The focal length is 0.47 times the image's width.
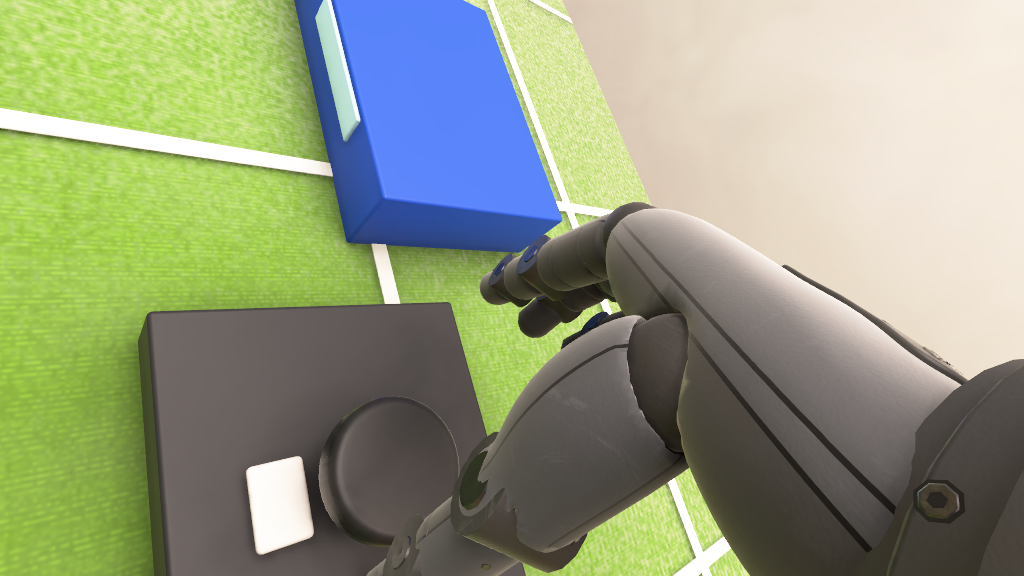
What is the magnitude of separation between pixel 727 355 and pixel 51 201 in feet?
0.870

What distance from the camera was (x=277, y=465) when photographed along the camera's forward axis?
7.36 inches

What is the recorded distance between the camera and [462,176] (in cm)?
30.3

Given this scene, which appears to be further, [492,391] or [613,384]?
[492,391]

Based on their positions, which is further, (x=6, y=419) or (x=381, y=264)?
(x=381, y=264)

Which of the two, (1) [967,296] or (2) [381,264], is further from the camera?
(1) [967,296]

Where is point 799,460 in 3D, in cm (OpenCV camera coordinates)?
(3.3, 2.0, 5.7)

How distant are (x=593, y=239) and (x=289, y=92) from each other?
25.8 centimetres

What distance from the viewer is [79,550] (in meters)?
0.171

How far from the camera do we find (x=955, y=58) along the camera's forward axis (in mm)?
809

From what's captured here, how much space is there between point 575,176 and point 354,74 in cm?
25.7

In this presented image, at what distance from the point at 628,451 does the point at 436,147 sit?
251 mm

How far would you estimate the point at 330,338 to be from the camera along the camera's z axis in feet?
0.747

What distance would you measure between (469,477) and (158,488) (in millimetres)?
129

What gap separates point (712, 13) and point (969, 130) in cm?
54.7

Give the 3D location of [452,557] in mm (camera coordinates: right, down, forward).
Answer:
(-13, 59, 110)

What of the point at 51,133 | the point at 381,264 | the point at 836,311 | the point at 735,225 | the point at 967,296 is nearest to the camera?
the point at 836,311

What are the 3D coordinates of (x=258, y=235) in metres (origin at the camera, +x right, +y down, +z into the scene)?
(-0.131, -0.027, 0.259)

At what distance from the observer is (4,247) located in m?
0.193

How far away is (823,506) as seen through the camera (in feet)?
0.179

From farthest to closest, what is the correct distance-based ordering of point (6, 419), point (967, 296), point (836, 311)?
point (967, 296)
point (6, 419)
point (836, 311)

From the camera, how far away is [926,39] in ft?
2.741

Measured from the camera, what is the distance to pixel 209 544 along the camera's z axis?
16.9 centimetres
